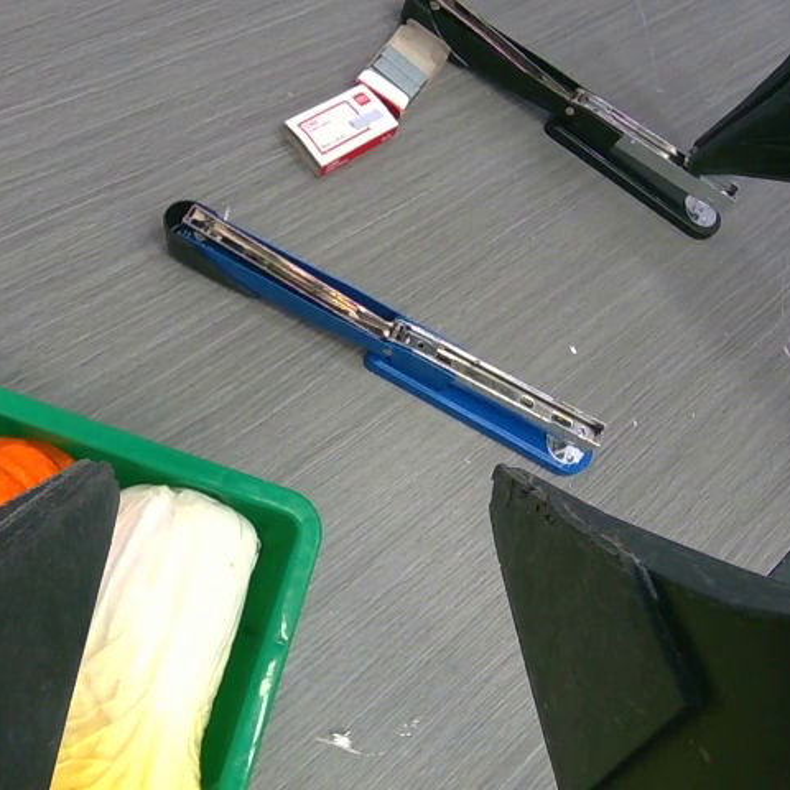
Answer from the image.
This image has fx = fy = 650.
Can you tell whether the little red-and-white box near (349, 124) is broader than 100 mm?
No.
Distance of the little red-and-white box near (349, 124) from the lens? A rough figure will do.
Roughly 418 mm.
